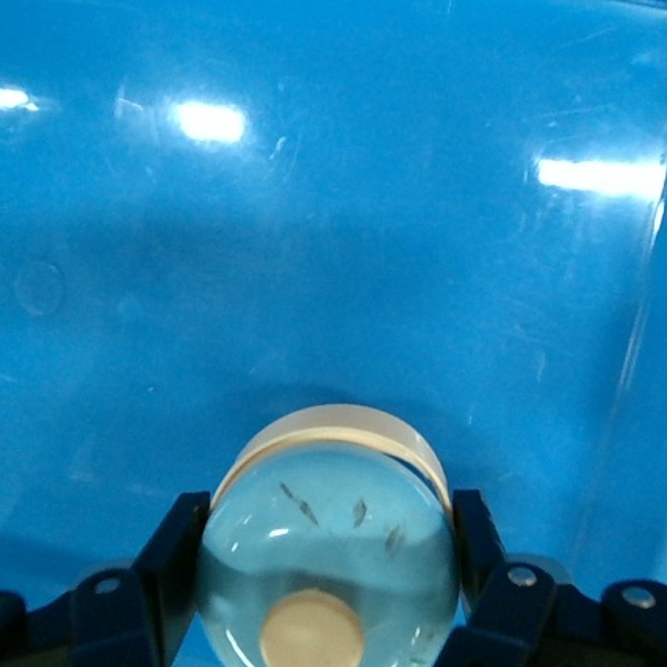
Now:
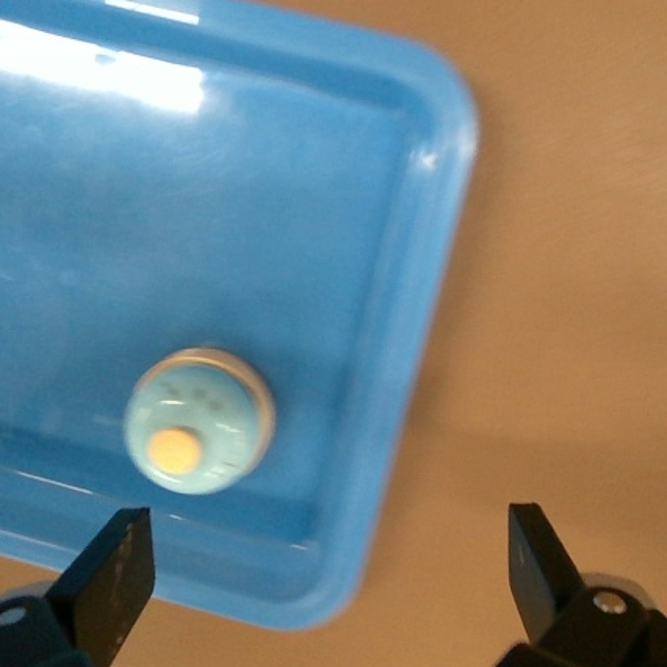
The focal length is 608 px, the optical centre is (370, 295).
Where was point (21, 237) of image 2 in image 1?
[57, 248]
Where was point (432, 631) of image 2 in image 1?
out of view
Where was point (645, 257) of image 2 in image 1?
out of view
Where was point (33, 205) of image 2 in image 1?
[77, 198]
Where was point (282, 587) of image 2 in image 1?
out of view
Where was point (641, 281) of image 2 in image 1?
out of view
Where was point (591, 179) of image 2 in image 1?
out of view
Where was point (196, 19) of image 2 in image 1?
out of view
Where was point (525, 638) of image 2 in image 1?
on the gripper
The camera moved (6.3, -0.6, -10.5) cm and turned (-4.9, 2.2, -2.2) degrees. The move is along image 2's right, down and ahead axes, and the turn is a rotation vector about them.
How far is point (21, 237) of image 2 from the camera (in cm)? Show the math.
In image 1: (57, 248)
Lens distortion: small
With the camera's turn undone = (57, 248) rotated by (4.9, -2.2, 2.2) degrees = (26, 181)
Shift in y = 181 - 237 = -56 px
Pixels from centre = 181 - 295 = -114 px
Depth = (focal length · move down - pixels from centre · move ahead) / shift = (608 · (-0.6) - (-114) · (-10.5)) / (-56) = (-364.8 - 1197) / (-56) = -1561.8 / (-56) = 27.9 cm
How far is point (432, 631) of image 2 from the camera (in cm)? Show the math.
In image 1: out of view, so can't triangulate
Estimated depth ≈ 30.7 cm
